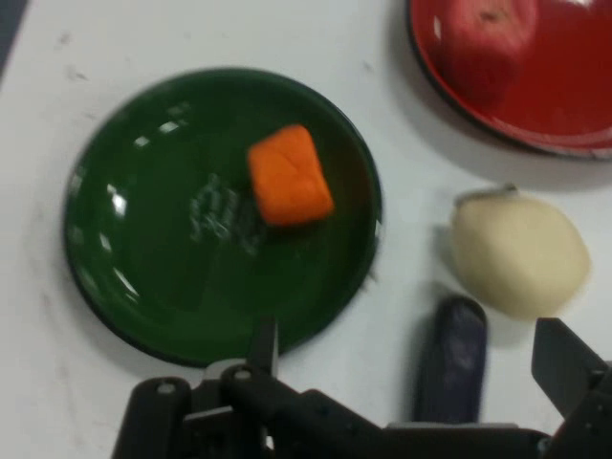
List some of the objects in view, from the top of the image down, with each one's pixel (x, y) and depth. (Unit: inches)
- red apple: [486, 44], 16.1 in
- red plate: [560, 100], 17.8 in
- orange block: [291, 187], 15.0 in
- green plate: [166, 241], 16.7 in
- pale yellow fruit: [521, 256], 13.8 in
- dark purple eggplant: [453, 360], 13.9 in

